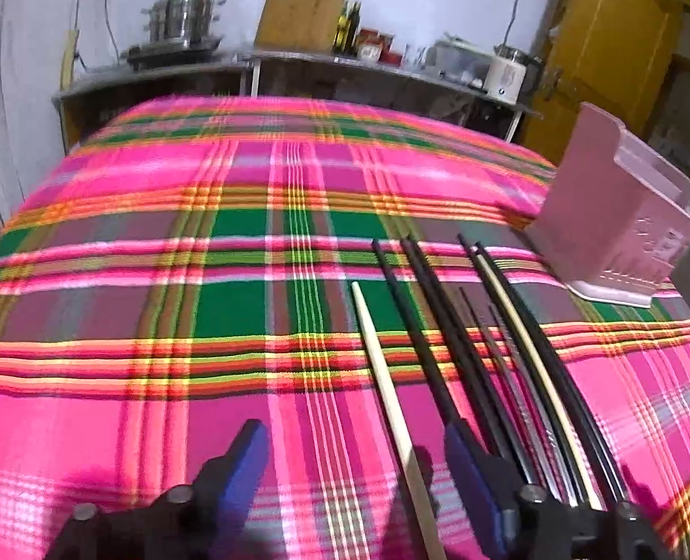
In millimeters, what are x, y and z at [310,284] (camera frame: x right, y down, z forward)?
(-19, 2, 186)

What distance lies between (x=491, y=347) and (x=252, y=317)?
0.12 metres

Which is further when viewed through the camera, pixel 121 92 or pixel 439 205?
pixel 121 92

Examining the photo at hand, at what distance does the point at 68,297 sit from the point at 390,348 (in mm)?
180

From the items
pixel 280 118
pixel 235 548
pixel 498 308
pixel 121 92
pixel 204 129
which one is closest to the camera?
pixel 235 548

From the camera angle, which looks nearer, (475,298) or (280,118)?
(475,298)

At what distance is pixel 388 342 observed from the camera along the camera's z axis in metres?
0.17

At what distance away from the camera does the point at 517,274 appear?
231mm

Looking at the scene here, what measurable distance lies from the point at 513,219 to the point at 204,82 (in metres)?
1.15

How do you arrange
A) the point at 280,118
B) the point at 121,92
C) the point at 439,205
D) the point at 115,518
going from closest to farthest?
1. the point at 115,518
2. the point at 439,205
3. the point at 280,118
4. the point at 121,92

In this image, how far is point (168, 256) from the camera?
185 mm

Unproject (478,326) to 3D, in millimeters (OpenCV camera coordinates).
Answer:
(75, 25, 184)

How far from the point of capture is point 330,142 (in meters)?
0.35

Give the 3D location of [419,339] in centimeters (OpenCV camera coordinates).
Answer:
(3.7, 2.9, 16.7)

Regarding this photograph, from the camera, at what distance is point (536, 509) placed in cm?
5.9

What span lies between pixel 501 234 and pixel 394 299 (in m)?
0.14

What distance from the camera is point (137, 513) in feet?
0.20

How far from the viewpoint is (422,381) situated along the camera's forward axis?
152 millimetres

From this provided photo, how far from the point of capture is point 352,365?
153 mm

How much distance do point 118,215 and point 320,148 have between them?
8.04 inches

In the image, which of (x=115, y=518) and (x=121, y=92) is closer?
(x=115, y=518)

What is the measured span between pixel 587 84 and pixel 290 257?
1.76 m

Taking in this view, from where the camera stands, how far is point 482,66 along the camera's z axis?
1.21 meters
